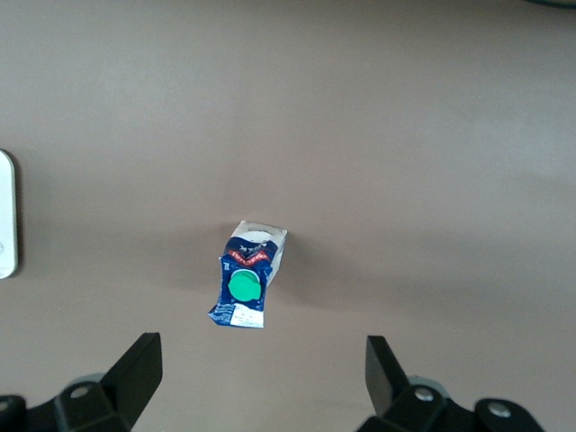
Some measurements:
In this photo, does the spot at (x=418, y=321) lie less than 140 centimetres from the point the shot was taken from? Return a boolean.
True
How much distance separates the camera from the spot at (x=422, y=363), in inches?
23.2 inches
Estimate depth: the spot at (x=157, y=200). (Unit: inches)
21.8 inches
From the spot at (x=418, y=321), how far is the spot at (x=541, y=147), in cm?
32.8 centimetres
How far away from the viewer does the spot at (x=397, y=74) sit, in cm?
50.4 centimetres
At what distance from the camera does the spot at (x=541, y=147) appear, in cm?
51.5 centimetres
